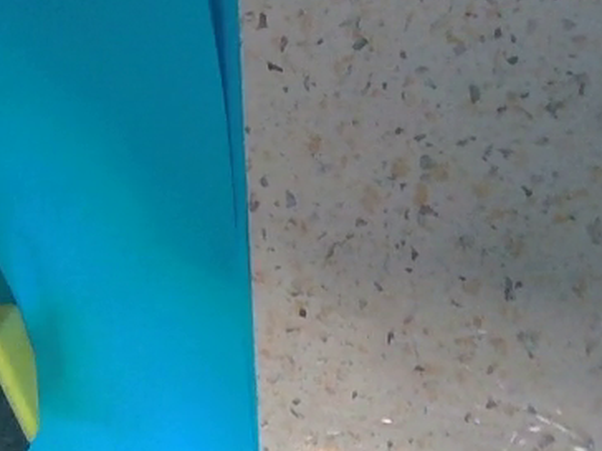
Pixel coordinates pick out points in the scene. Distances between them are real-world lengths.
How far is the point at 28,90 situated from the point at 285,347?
0.103m

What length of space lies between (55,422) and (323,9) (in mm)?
146

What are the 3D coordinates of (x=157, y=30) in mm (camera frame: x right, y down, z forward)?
(-34, -46, 162)

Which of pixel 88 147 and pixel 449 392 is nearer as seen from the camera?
pixel 449 392

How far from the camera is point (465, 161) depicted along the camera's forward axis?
0.126 meters

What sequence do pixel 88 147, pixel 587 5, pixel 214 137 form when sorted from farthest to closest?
pixel 88 147
pixel 214 137
pixel 587 5

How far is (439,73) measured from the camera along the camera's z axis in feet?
0.416

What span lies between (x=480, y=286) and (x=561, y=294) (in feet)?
0.051

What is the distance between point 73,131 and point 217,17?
0.180ft

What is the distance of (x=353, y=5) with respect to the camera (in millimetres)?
135

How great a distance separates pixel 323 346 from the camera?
0.480ft

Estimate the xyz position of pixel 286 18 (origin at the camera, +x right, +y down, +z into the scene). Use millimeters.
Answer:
(-3, -44, 143)

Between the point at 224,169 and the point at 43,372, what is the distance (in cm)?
9.4

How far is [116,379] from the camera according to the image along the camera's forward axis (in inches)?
7.19

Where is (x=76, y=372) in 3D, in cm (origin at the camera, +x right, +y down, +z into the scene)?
(-6.6, 4.3, 19.1)

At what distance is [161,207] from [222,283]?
0.026m

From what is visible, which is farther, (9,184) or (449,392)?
(9,184)

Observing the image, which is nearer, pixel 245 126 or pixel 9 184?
pixel 245 126

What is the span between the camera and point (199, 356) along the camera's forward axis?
166 mm

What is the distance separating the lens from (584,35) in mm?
113

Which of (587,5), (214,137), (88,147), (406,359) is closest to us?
(587,5)

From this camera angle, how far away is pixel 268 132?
0.148 metres

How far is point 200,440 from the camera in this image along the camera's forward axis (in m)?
0.169
